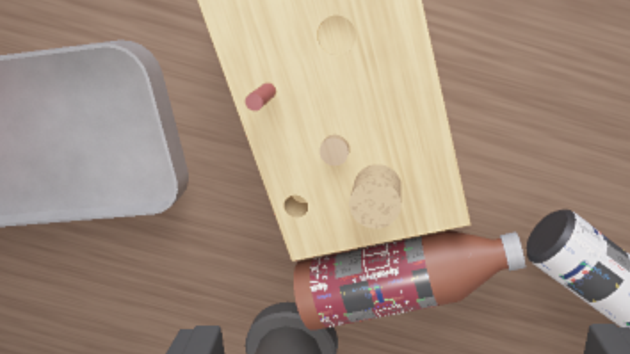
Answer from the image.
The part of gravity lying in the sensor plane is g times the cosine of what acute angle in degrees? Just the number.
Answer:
67
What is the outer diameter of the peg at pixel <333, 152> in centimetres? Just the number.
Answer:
2.1
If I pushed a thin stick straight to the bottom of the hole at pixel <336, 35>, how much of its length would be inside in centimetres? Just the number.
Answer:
0.4
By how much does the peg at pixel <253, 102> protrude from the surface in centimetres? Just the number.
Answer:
3.7
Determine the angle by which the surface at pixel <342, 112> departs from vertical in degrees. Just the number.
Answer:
90
